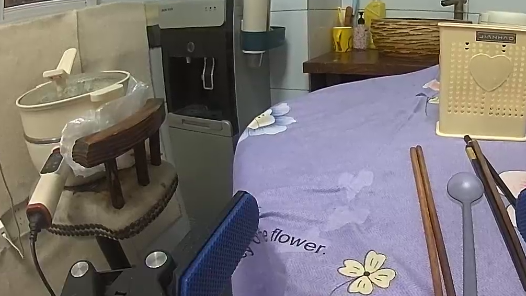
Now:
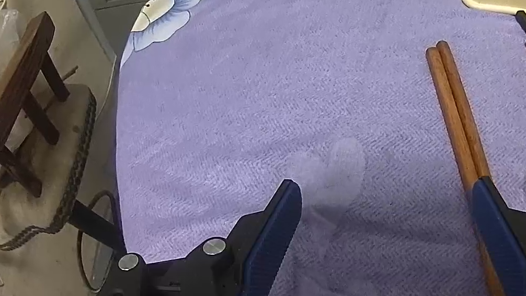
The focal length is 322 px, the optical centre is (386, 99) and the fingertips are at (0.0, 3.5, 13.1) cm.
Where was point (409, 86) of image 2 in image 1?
[398, 161]
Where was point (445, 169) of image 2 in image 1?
[409, 183]
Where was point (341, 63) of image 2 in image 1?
[366, 152]
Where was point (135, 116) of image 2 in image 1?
[255, 158]
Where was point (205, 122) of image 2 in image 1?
[298, 164]
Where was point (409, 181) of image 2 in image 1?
[391, 185]
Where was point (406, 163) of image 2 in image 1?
[391, 180]
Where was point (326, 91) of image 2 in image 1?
[358, 159]
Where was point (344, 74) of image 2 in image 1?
[368, 155]
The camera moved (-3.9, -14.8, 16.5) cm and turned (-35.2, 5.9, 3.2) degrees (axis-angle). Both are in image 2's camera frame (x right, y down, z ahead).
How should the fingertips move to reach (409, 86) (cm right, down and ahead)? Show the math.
Same point in image 1: (398, 161)
Lens distortion: small
With the camera's turn undone = (398, 161) rotated by (35.2, -5.9, -3.2) degrees = (361, -46)
Parallax in y = -46 - 86 = -132 px
Pixels from centre = -46 - 99 = -145 px
Depth = (focal length × move down - pixels from centre × move ahead) / parallax = (322 × (-14.8) - (-145) × 16.5) / (-132) = (-4765.6 - (-2392.5)) / (-132) = -2373.1 / (-132) = 18.0 cm
Right of the camera = (x - centre x) × depth / focal length = (409 - 386) × 18.0 / 322 = 1.3 cm
Down from the camera = (y - centre y) × depth / focal length = (86 - 99) × 18.0 / 322 = -0.7 cm
From the fingertips = (right, down, depth) - fingertips = (1.3, -0.7, 18.0) - (0.0, 3.5, 13.1) = (1.3, -4.2, 4.9) cm
If I closed now, would that point be between the fingertips? no
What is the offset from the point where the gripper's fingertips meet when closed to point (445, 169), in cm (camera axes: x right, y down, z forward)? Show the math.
Same point in image 1: (409, 183)
Lens distortion: small
With the camera's turn undone = (409, 183) rotated by (35.2, -5.9, -3.2) degrees = (374, -22)
Parallax in y = -22 - 169 = -191 px
Pixels from centre = -22 - 99 = -121 px
Depth = (focal length × move down - pixels from centre × move ahead) / parallax = (322 × (-14.8) - (-121) × 16.5) / (-191) = (-4765.6 - (-1996.5)) / (-191) = -2769.1 / (-191) = 14.5 cm
Right of the camera = (x - centre x) × depth / focal length = (445 - 386) × 14.5 / 322 = 2.7 cm
Down from the camera = (y - centre y) × depth / focal length = (169 - 99) × 14.5 / 322 = 3.2 cm
From the fingertips = (right, down, depth) - fingertips = (2.7, 3.2, 14.5) - (0.0, 3.5, 13.1) = (2.7, -0.3, 1.4) cm
If I closed now, would that point be between the fingertips? maybe
